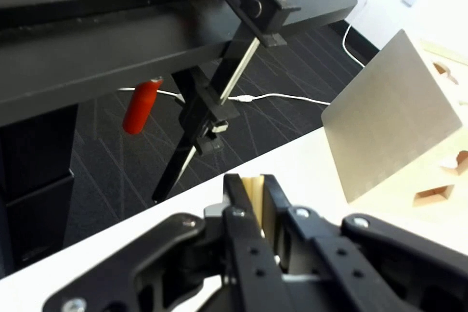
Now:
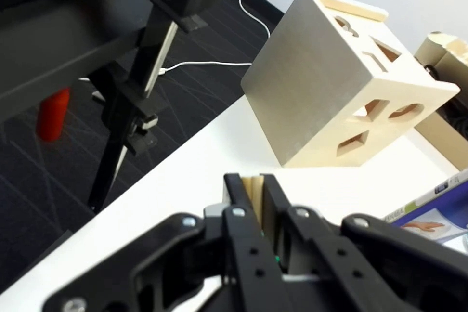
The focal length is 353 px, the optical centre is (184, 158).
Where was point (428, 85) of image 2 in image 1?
out of view
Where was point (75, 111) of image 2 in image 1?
[160, 122]
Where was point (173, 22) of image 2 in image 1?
[255, 38]
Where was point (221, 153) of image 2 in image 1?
[286, 176]
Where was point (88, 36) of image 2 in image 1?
[180, 41]
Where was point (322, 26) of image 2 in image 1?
[416, 67]
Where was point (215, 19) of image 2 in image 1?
[314, 57]
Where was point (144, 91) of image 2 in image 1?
[219, 98]
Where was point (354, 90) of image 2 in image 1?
[439, 136]
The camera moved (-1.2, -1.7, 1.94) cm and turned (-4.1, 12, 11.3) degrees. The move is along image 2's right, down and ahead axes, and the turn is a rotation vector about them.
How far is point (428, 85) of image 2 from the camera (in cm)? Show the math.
In image 1: out of view, so can't triangulate
Depth by eye ≈ 35.4 cm
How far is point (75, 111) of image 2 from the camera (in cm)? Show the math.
In image 1: (160, 122)
Lens distortion: small
Without the rotation = (160, 122) rotated by (4.1, -12, -11.3) degrees = (74, 108)
Shift in y = 108 - 111 = -3 px, too small to triangulate
Depth by eye ≈ 137.5 cm
